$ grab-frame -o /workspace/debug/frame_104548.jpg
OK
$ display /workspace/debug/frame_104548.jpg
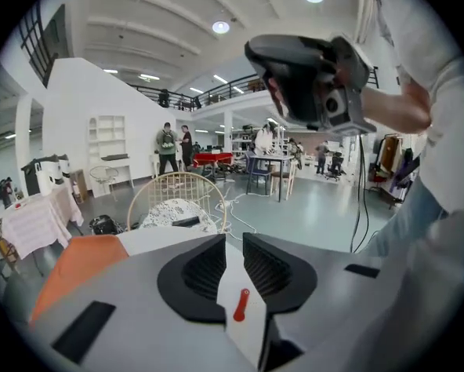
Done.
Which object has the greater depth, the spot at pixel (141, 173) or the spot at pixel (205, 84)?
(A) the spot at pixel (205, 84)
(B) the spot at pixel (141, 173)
A
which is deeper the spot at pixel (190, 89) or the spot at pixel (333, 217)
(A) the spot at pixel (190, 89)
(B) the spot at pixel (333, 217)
A
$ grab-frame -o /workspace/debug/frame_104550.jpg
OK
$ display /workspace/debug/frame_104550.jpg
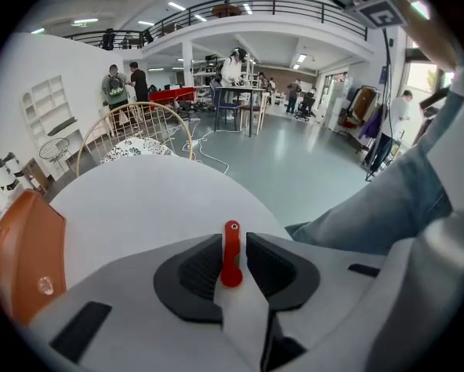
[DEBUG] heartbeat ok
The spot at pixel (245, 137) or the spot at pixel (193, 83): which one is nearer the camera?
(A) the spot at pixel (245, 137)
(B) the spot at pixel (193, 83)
A
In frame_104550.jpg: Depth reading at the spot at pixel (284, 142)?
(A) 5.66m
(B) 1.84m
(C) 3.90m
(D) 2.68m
B
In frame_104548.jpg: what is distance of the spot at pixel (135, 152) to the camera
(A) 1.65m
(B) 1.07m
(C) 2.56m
C
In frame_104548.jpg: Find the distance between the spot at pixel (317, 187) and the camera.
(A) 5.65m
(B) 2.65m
B
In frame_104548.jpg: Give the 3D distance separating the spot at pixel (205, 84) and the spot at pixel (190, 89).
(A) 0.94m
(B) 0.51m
A
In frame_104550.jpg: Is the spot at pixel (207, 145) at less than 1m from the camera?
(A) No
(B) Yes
A
